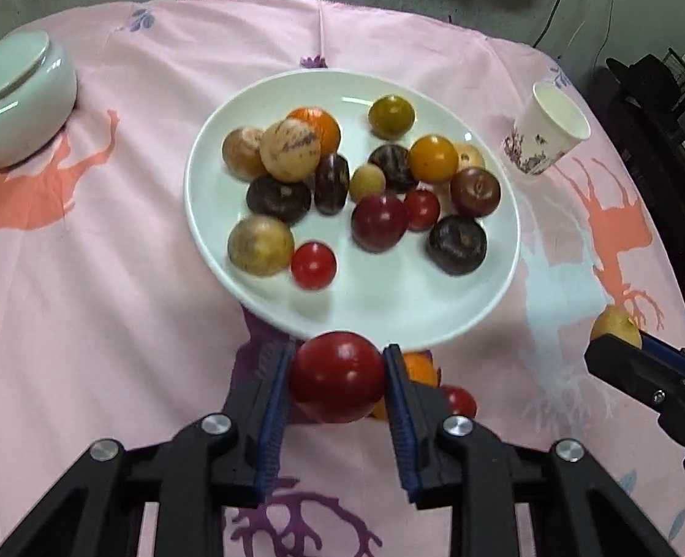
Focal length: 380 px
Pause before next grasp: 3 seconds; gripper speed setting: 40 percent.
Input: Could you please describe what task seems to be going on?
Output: A gripper seems to be moving small round fruits or vegetables to or from a plate.
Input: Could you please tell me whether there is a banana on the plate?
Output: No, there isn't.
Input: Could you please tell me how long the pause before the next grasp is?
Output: 3 seconds
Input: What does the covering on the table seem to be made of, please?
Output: Fabric
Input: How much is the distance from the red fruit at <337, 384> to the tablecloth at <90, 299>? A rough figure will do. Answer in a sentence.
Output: The distance is about 0.20 meters.
